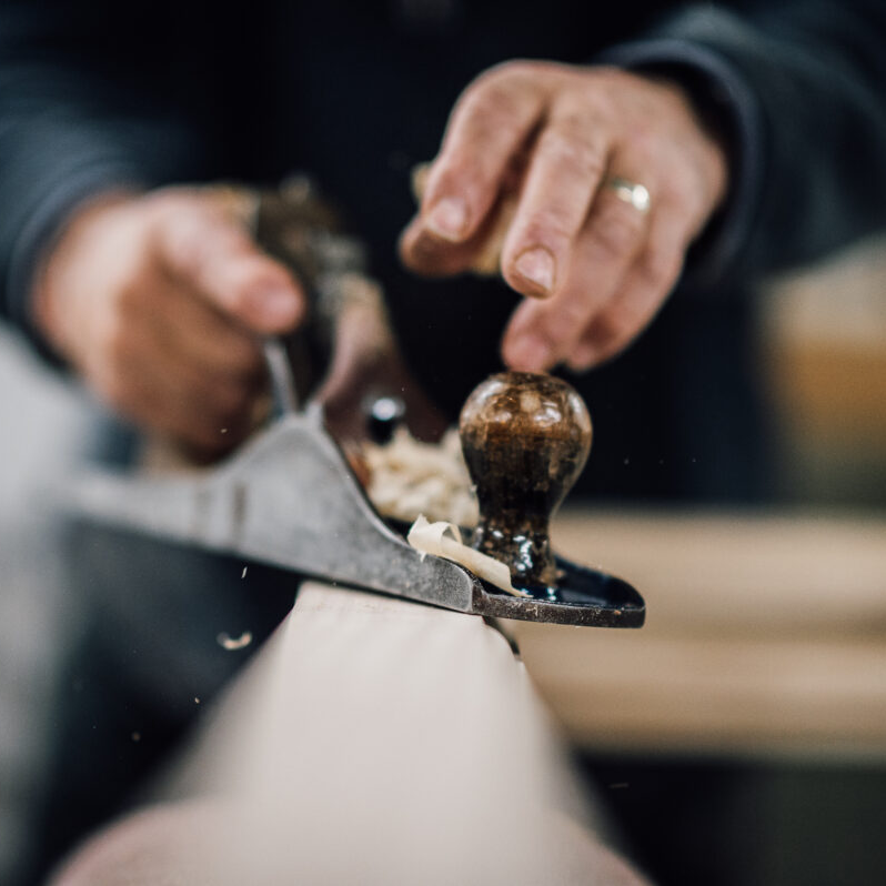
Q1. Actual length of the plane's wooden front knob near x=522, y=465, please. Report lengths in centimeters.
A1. 5.8

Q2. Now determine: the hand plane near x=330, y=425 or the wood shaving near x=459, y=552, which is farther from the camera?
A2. hand plane

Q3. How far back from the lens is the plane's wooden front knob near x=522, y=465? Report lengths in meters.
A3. 0.305

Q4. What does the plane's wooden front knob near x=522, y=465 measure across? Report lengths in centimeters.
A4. 3.3

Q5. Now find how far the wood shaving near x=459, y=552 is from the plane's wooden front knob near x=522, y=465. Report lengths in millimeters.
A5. 30

